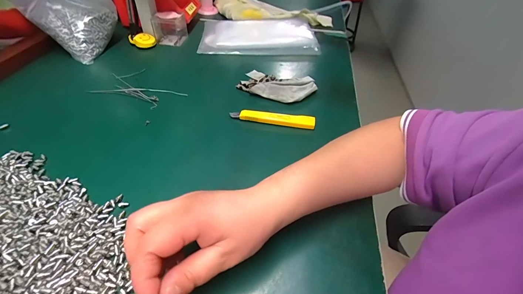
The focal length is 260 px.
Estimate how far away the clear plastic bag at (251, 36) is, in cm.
61.1
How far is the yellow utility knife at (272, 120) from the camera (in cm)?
39.7
